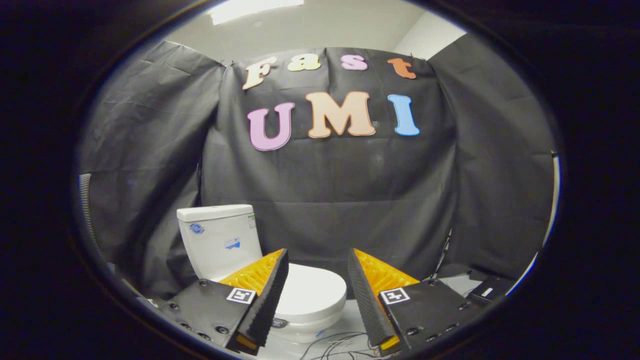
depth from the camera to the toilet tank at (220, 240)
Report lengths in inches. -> 19.6 in
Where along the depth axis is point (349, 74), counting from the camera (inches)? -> 28.9 in
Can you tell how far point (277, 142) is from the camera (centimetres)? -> 80.7 cm
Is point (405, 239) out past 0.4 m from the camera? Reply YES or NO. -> YES
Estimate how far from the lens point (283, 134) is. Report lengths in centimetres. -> 80.1 cm
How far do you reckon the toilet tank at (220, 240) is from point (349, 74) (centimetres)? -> 114.6 cm
